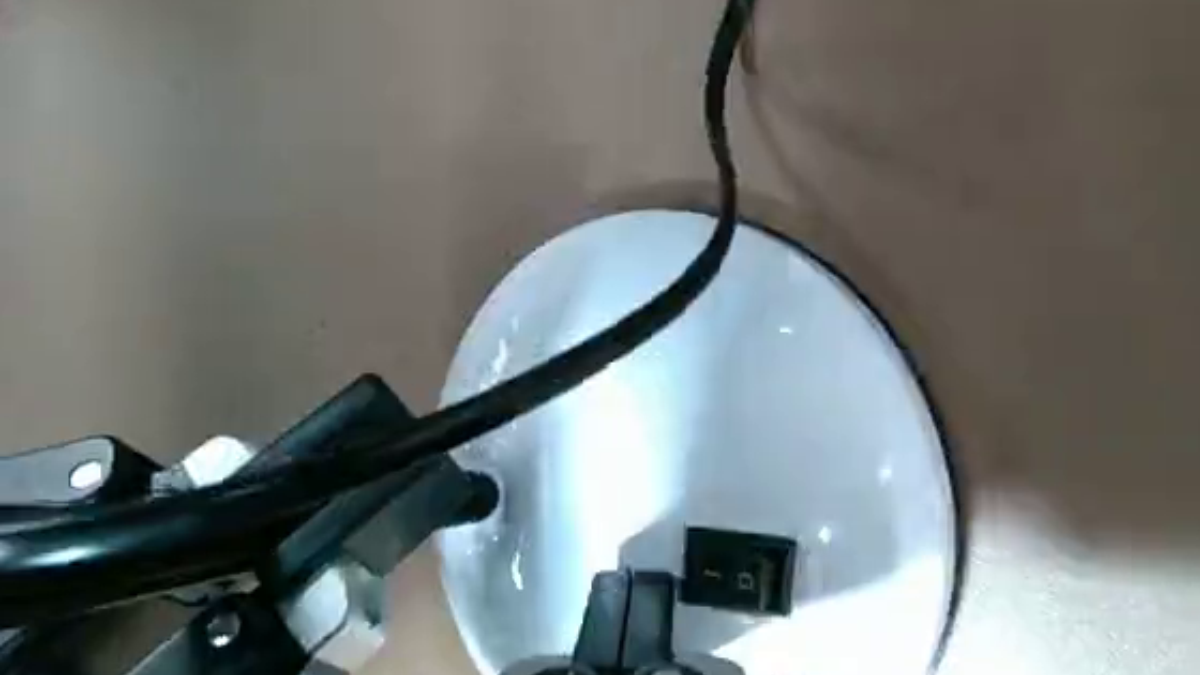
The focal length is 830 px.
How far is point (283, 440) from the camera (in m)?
0.155
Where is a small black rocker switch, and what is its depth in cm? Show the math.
Position in the image: (736, 566)
Opposite edges: (683, 564), (792, 578)
Size in pixels = √((792 - 683)² + (578 - 564)²) = 110 px
Physical size ≈ 2.5 cm
Depth = focal length · physical size / size in pixels = 830 · 2.5 / 110 = 18.9 cm
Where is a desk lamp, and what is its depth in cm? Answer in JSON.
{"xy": [708, 423], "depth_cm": 18.4}
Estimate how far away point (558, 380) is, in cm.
13.0
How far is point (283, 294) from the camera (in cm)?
28.5
